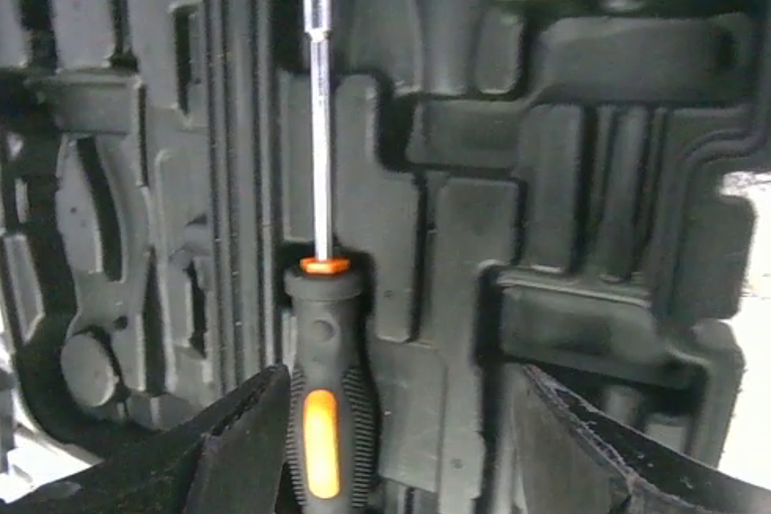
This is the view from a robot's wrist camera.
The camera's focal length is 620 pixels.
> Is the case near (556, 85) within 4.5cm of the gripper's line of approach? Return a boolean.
False
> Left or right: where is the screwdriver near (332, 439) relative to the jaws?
Left, I think.
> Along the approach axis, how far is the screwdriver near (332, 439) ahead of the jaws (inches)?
Approx. 0.5in.
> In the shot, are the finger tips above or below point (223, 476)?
In the shot, the finger tips are above point (223, 476).
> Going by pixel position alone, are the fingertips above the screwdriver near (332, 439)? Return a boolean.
True.
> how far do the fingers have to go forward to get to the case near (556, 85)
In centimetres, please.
It's 6.5cm.
